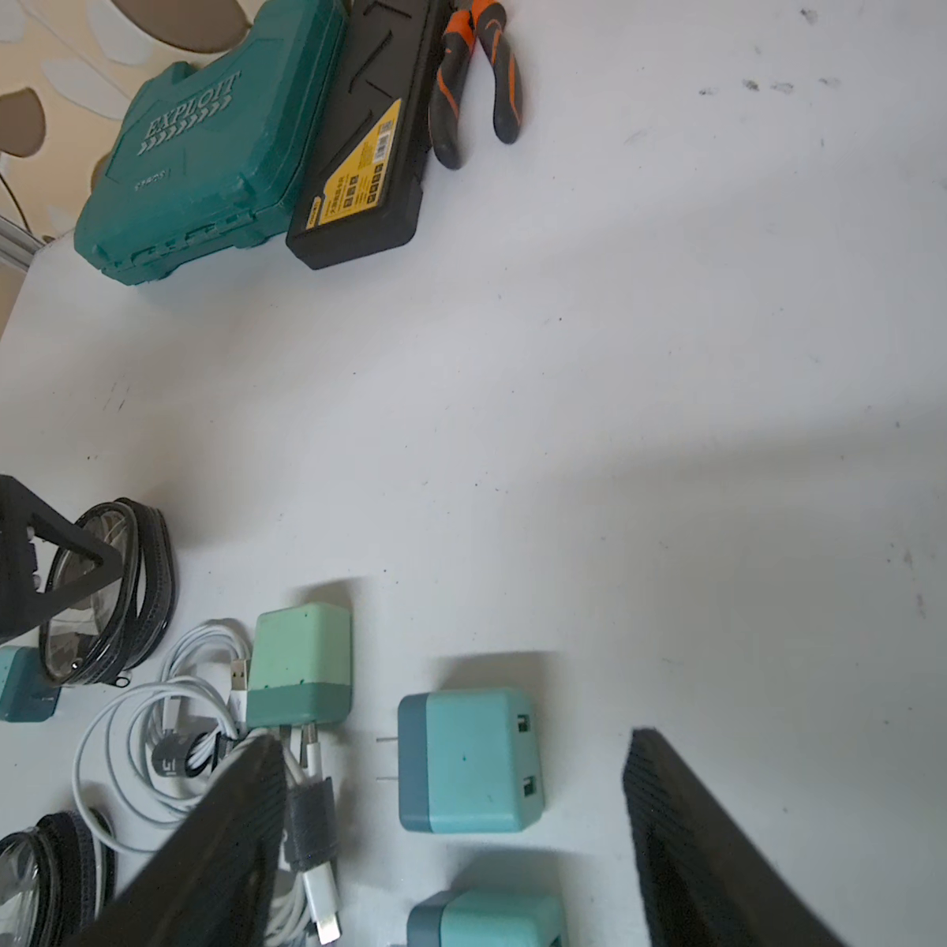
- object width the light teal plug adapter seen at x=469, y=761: 5.0 centimetres
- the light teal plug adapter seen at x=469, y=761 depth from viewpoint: 17.8 centimetres
